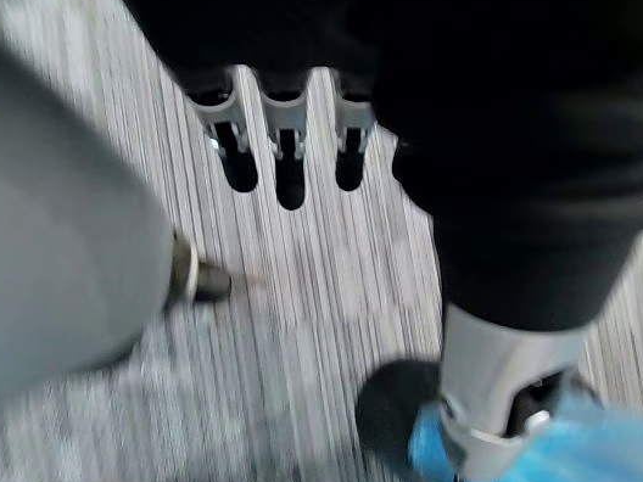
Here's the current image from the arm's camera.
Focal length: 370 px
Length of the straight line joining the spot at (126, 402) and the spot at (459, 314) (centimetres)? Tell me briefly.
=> approx 49.8 centimetres
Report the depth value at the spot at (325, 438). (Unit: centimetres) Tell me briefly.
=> 50.8 centimetres.
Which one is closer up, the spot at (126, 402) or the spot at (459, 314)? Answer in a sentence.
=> The spot at (459, 314) is closer to the camera.
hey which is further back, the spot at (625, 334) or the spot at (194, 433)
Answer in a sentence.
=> The spot at (625, 334) is deeper.
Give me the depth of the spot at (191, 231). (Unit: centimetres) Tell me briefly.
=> Approximately 48.7 centimetres.
